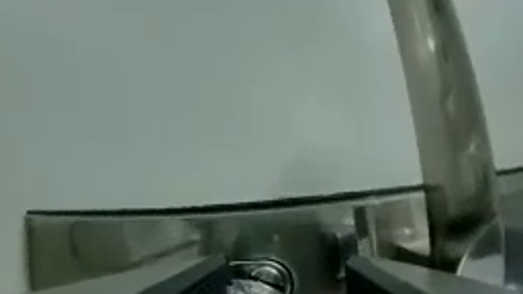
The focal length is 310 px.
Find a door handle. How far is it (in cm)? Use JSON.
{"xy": [436, 88], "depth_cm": 9.4}
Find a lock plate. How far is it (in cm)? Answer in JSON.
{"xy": [115, 243], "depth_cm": 13.8}
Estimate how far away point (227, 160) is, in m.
0.157
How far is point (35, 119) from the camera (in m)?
0.165
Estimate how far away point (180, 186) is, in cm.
15.3
